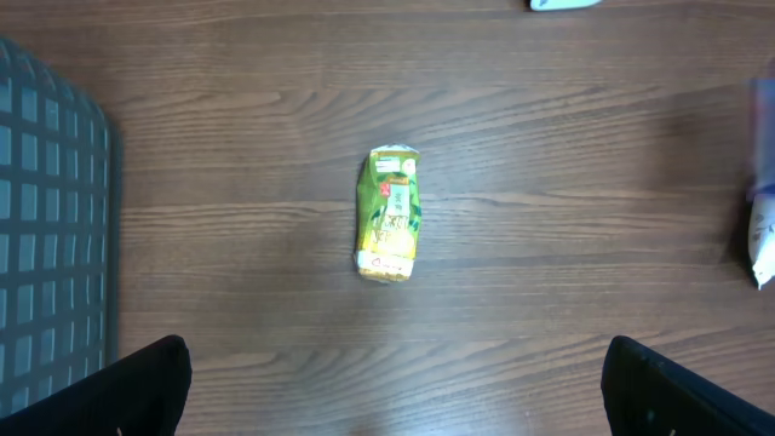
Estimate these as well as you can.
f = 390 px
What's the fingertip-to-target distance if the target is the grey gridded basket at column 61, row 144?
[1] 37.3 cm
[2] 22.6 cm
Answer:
[1] 37.3 cm
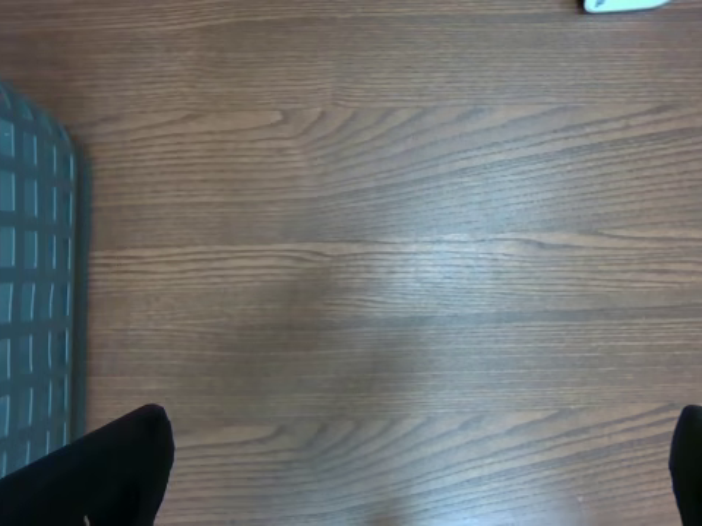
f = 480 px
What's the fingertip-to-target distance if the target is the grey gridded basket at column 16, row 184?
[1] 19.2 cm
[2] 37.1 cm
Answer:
[2] 37.1 cm
